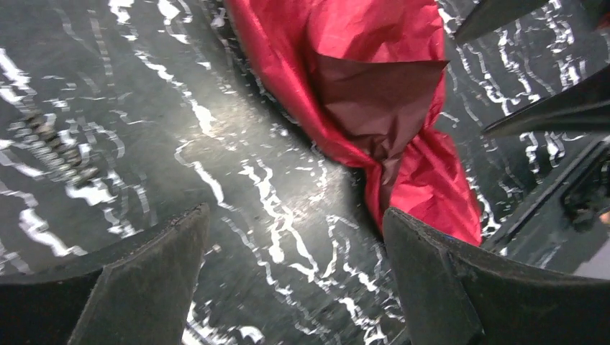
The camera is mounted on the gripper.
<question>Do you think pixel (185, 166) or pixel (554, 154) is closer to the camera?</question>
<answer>Pixel (185, 166)</answer>
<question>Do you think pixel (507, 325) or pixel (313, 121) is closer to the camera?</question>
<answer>Pixel (507, 325)</answer>
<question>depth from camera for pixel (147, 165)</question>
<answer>29.9 centimetres</answer>
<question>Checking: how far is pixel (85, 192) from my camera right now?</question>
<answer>28.5 centimetres</answer>
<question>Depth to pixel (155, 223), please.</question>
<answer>30.2 centimetres</answer>
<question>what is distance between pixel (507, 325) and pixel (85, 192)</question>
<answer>32.8 centimetres</answer>
